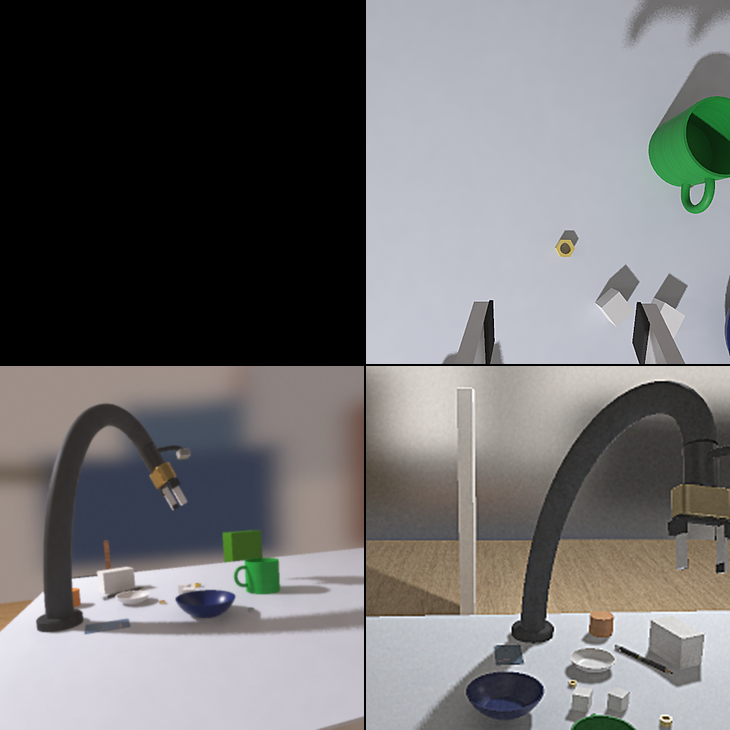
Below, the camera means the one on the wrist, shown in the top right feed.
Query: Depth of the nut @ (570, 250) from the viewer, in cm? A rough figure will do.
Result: About 39 centimeters.
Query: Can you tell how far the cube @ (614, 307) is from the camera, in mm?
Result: About 371 millimeters.
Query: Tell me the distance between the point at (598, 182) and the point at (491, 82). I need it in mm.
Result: About 177 millimeters.
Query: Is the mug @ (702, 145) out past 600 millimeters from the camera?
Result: No.
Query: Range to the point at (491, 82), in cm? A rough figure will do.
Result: About 41 centimeters.
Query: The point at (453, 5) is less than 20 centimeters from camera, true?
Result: No.
